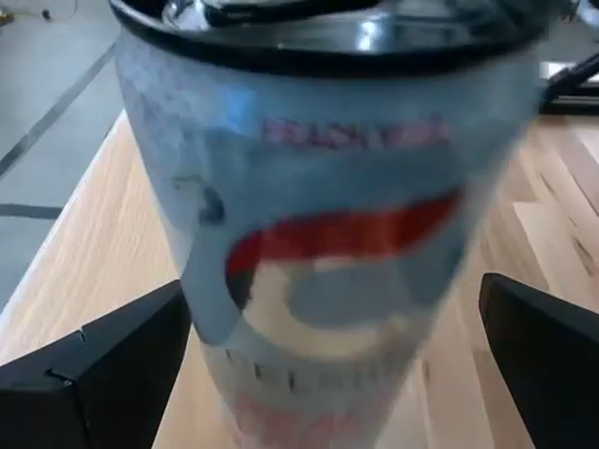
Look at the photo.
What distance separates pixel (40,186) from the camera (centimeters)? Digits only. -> 174.2
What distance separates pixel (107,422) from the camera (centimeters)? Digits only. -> 6.9
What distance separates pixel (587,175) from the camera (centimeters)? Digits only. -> 50.7
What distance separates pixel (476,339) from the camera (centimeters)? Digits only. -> 34.8
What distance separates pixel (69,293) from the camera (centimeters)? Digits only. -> 20.0
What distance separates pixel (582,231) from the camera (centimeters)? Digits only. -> 43.9
